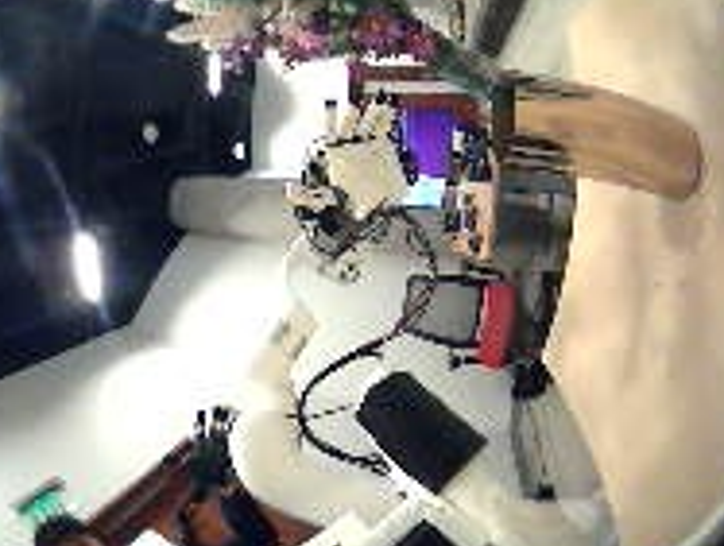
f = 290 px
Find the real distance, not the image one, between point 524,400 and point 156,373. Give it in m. 2.68
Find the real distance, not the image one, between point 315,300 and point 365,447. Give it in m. 1.17
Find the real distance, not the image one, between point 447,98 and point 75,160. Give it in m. 4.18
